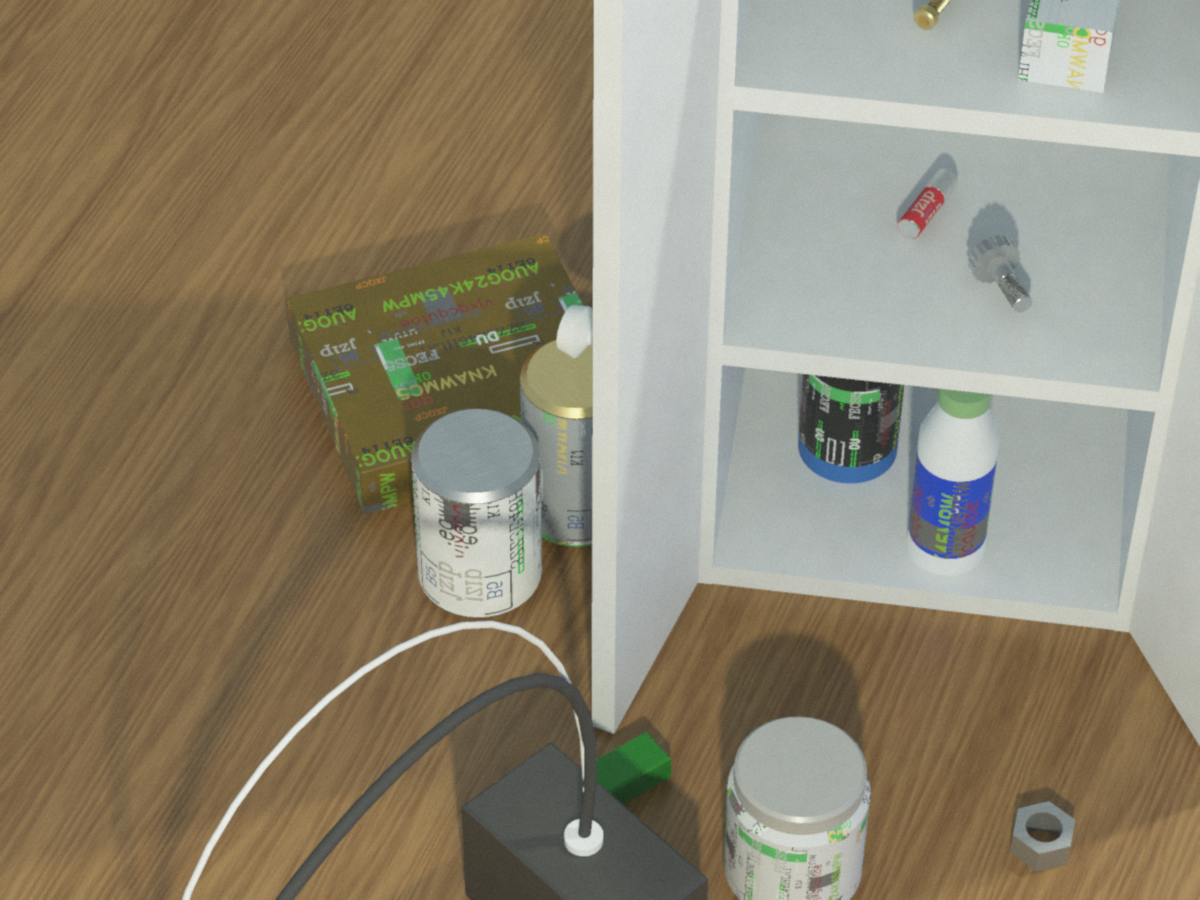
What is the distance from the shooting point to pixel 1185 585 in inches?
71.26

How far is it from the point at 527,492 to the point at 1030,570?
0.310 metres

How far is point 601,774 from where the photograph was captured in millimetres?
1812

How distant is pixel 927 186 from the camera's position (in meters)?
1.854

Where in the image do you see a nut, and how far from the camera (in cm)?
[1044,822], 180.6 cm

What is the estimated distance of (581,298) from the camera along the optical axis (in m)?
2.098

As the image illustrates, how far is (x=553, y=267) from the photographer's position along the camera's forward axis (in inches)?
81.19

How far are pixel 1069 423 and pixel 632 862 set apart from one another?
475 mm

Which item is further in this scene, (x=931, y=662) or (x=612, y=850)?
(x=931, y=662)

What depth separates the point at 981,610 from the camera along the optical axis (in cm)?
191.6

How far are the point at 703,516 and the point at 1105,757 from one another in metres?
0.270

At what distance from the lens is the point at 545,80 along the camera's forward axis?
7.364 feet

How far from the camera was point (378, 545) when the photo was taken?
1953 mm

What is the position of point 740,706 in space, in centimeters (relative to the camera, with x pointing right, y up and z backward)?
(8.1, -14.9, -187.1)

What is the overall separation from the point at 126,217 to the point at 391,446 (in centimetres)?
31.0

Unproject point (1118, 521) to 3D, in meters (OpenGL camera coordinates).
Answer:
(0.313, -0.043, -1.948)

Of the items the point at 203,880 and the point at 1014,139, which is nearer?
the point at 203,880

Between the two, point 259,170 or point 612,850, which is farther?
point 259,170

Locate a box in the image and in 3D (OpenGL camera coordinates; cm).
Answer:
(424, 351), at (-10.9, 6.1, -201.1)
